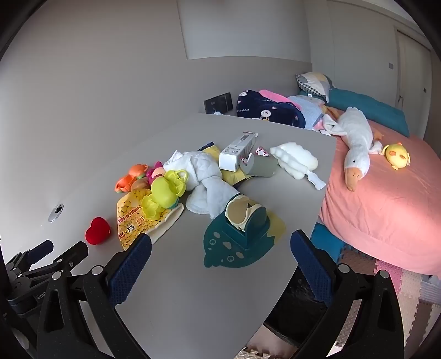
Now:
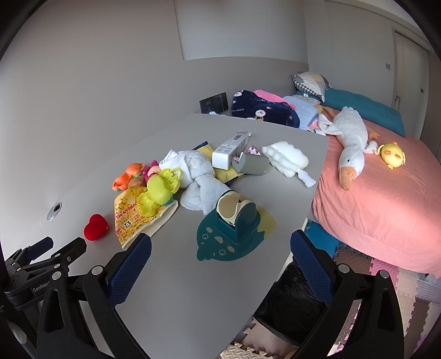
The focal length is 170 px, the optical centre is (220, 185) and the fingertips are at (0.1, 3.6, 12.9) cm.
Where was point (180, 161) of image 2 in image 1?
[186, 163]
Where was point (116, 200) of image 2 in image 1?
[119, 203]
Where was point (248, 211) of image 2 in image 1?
[258, 216]
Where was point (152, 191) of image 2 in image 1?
[157, 194]
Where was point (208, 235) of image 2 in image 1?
[216, 241]
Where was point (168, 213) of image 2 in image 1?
[174, 217]
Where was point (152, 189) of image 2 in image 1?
[156, 192]
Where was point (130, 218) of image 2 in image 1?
[133, 222]
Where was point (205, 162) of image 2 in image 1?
[211, 163]
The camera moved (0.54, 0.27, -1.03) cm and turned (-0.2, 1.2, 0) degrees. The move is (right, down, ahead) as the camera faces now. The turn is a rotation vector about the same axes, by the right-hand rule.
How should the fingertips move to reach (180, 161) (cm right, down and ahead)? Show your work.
Match in image 1: (186, 163)
Lens distortion: small
Corrected for the turn = (186, 163) rotated by (0.2, -1.2, 0) degrees = (182, 162)
Parallax in x = 182 - 180 = 2 px, too small to triangulate
Depth ≈ 24.0 cm
Right of the camera ≈ -5.8 cm
Down from the camera ≈ -3.5 cm
From the fingertips = (right, down, depth) - fingertips = (-5.8, -3.5, 24.0) - (0.1, 3.6, 12.9) = (-5.9, -7.1, 11.1) cm
Between the fingers? no
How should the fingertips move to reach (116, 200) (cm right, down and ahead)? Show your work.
Match in image 1: (119, 203)
Lens distortion: too large to triangulate
Depth ≈ 21.2 cm
Right of the camera ≈ -15.0 cm
Down from the camera ≈ 2.1 cm
From the fingertips = (right, down, depth) - fingertips = (-15.0, 2.1, 21.2) - (0.1, 3.6, 12.9) = (-15.1, -1.5, 8.3) cm
Between the fingers? no
